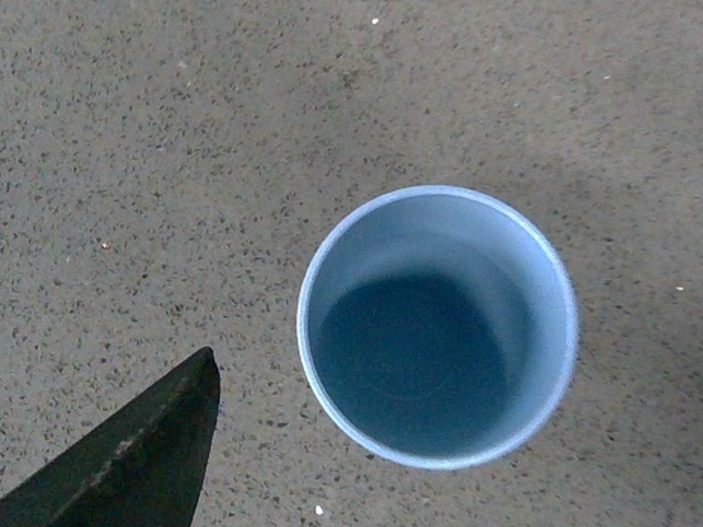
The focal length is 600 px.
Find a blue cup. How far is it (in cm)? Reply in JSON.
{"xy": [437, 312], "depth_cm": 26.9}
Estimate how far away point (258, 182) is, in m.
0.28
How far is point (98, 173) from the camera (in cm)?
27.6
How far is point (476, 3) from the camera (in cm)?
32.0
